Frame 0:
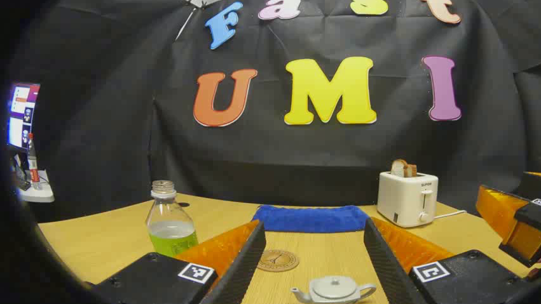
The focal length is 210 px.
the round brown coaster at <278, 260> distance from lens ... 33cm
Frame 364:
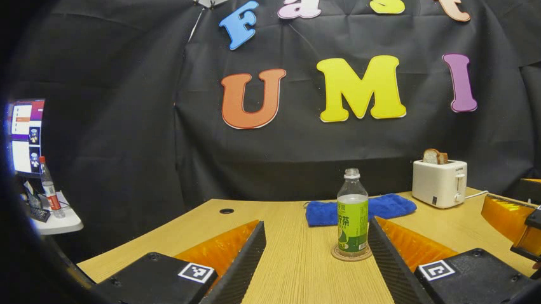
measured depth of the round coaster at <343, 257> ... 31cm
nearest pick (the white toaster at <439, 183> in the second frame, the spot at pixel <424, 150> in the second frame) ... the white toaster at <439, 183> in the second frame
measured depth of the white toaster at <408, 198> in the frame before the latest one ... 39cm
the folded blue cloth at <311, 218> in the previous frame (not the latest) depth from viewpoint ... 52cm
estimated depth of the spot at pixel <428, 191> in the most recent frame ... 47cm
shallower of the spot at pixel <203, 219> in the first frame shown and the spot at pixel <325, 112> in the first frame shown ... the spot at pixel <203, 219> in the first frame shown
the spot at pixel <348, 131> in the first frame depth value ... 64cm
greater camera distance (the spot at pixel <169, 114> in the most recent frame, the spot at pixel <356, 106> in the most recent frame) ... the spot at pixel <169, 114> in the most recent frame
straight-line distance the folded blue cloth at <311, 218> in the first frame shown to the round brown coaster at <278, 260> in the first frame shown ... 22cm
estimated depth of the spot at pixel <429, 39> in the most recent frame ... 54cm
